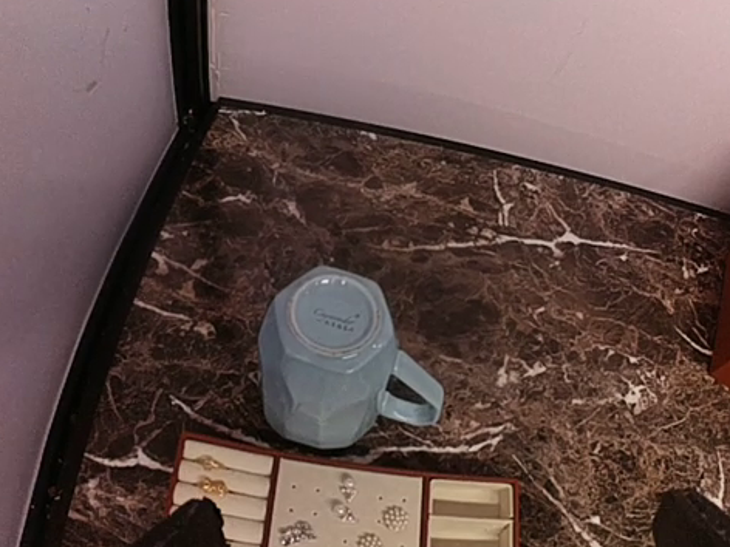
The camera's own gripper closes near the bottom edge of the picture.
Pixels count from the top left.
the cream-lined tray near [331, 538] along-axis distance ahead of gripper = 11.6cm
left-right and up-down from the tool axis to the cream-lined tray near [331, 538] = 6.0cm left and 17.3cm down
